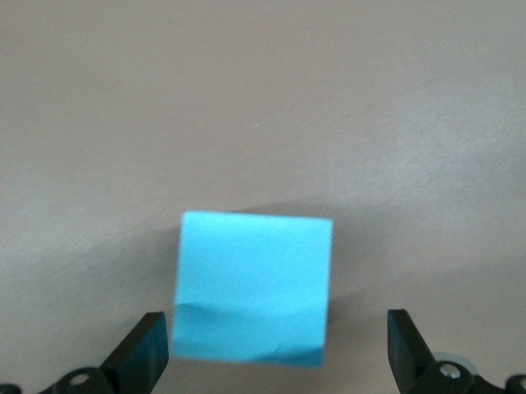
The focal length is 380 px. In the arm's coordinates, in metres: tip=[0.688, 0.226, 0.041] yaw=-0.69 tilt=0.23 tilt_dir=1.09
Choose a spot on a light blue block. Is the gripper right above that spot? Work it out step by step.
Light blue block: pixel (252, 289)
Going straight down, the gripper lands at: (278, 315)
Error right in the picture ≈ -0.009 m
Error up in the picture ≈ 0.014 m
Picture right, in the arm's axes = (cos(yaw), sin(yaw)) = (cos(-0.69), sin(-0.69)) = (0.771, -0.637)
Picture up, in the arm's axes = (-sin(yaw), cos(yaw)) = (0.637, 0.771)
Move = error right · picture right + error up · picture up = -0.009 · (0.771, -0.637) + 0.014 · (0.637, 0.771) = (0.002, 0.017) m
Goal = tip + move = (0.688, 0.226) + (0.002, 0.017) = (0.690, 0.243) m
Distance to move = √(0.002² + 0.017²) = 0.017 m
Lined up (within 0.02 m)? 0.017 < 0.02, so yes
